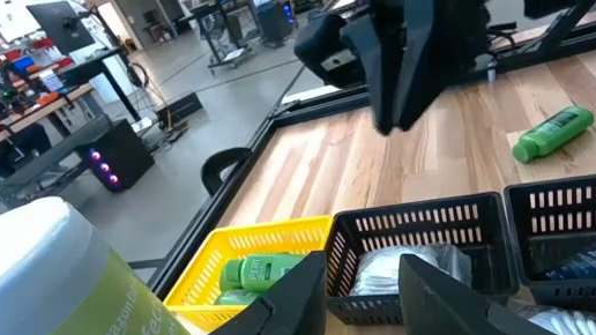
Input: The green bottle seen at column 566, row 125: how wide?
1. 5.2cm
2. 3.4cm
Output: 2. 3.4cm
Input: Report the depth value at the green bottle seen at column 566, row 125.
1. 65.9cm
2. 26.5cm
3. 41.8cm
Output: 3. 41.8cm
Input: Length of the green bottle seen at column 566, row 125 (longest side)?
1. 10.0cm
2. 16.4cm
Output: 1. 10.0cm
